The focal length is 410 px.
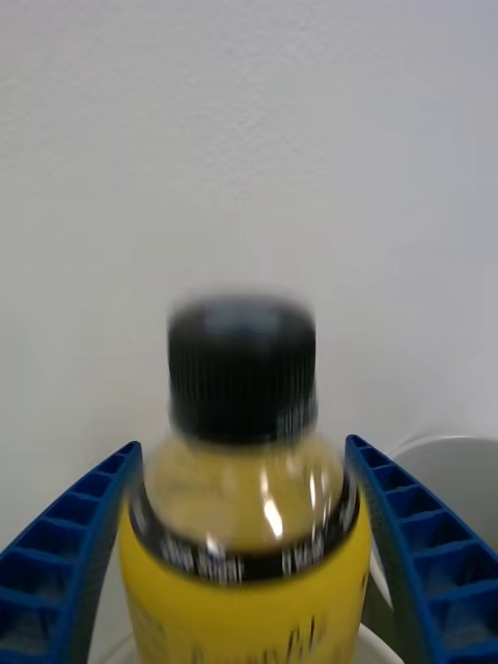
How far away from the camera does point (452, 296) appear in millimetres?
305

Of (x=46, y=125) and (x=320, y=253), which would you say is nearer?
(x=46, y=125)

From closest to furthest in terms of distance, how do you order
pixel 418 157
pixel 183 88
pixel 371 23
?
pixel 183 88
pixel 371 23
pixel 418 157

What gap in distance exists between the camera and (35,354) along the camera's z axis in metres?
0.172

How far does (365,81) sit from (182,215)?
0.413 ft

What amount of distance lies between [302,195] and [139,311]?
10.6 centimetres

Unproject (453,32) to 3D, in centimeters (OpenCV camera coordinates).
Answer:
(11.8, -17.2, 23.1)

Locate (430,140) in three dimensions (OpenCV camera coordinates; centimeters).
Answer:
(11.3, -12.0, 25.1)

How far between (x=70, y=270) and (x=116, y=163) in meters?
0.049

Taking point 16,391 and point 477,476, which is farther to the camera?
point 477,476

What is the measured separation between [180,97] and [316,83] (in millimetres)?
74

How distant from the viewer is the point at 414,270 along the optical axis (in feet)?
0.906

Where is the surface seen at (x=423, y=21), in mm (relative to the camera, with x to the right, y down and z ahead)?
(96, -170, 219)

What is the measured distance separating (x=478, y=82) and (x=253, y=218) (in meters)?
0.176

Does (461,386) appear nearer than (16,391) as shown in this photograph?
No

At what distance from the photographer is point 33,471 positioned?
7.15 inches

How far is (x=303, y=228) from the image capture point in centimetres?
22.3

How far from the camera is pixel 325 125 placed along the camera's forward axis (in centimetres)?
21.3

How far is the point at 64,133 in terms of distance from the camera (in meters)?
0.158

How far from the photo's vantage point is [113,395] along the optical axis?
0.629ft

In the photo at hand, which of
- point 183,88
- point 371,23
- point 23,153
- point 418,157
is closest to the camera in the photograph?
point 23,153

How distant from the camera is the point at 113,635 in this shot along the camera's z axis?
22.4cm
